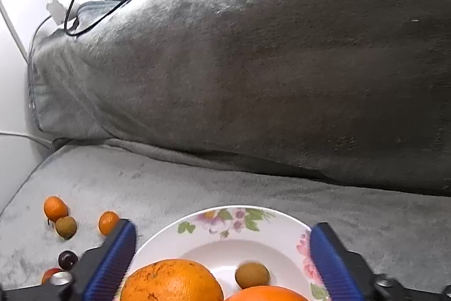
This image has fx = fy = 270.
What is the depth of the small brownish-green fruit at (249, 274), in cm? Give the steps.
Real span ~ 2.6 cm
Edges: (234, 277), (269, 271)
Apparent span = sqrt((269 - 234)**2 + (277 - 271)**2) = 36 px
Distance = focal length * real span / apparent span = 270 * 2.6 / 36 = 19.5 cm
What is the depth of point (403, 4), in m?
0.119
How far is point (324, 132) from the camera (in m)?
0.212
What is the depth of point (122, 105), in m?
0.315
